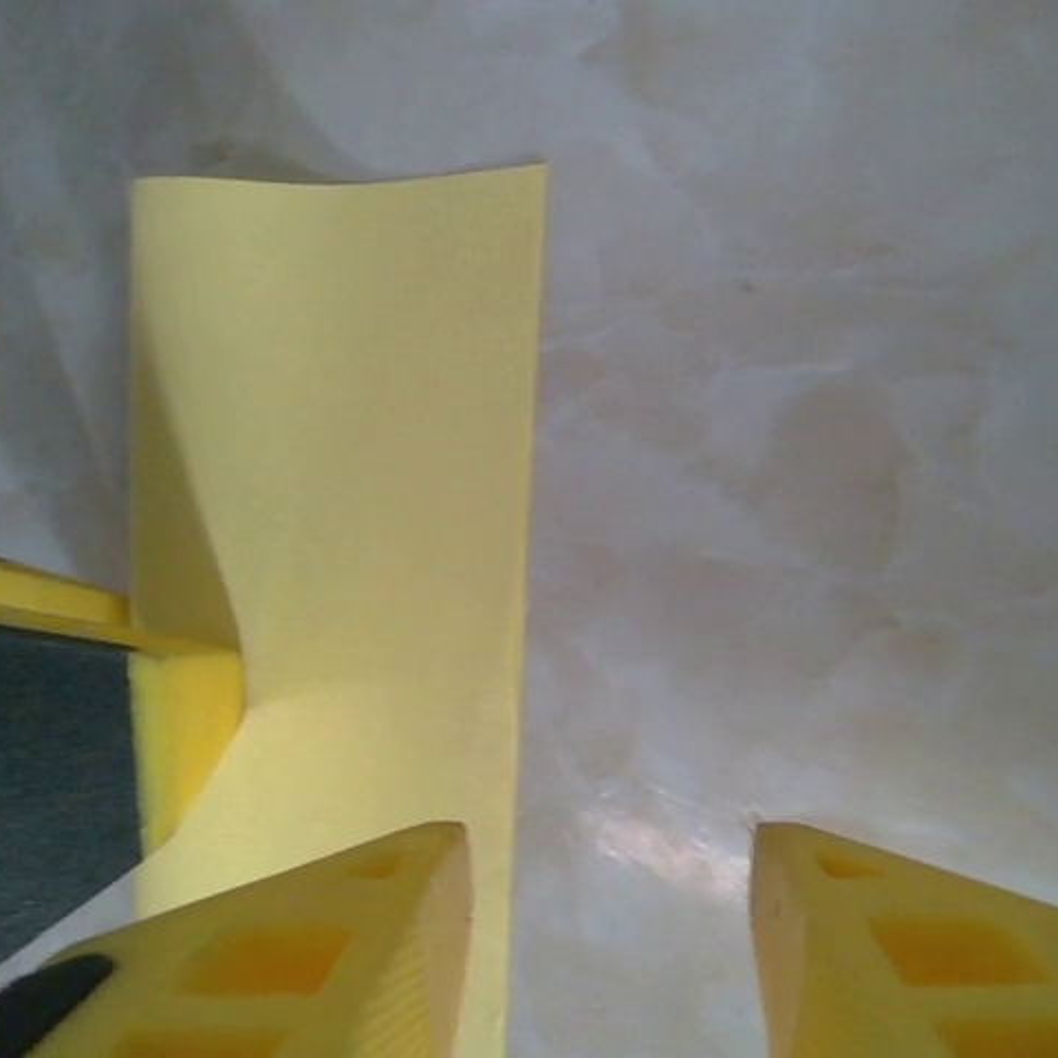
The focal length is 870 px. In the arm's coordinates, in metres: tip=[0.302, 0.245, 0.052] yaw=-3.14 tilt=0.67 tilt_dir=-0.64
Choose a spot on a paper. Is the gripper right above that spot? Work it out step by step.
Paper: pixel (338, 336)
Going straight down, the gripper lands at: (760, 759)
Gap right in the picture ≈ -0.085 m
Gap up in the picture ≈ 0.069 m
Picture right, in the arm's axes = (cos(yaw), sin(yaw)) = (cos(-3.14), sin(-3.14)) = (-1.000, -0.002)
Picture up, in the arm's axes = (-sin(yaw), cos(yaw)) = (0.002, -1.000)
Move = gap right × picture right + gap up × picture up = -0.085 × (-1.000, -0.002) + 0.069 × (0.002, -1.000) = (0.085, -0.069) m
Target = tip + move = (0.302, 0.245) + (0.085, -0.069) = (0.387, 0.176) m
Length of the move = √(0.085² + (-0.069)²) = 0.109 m
Lined up (within 0.02 m)? 0.109 ≥ 0.02, so no
